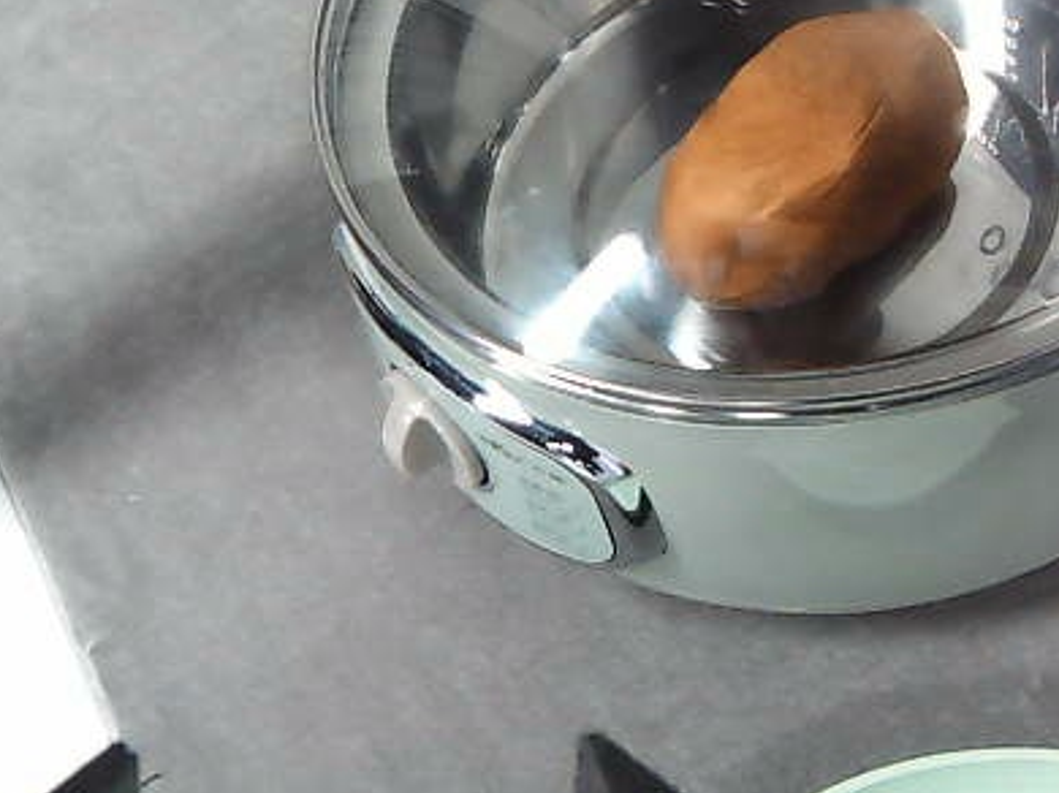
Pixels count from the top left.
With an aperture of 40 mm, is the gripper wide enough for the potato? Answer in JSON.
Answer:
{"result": false}
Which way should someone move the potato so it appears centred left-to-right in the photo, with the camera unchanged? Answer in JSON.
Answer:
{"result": "left"}
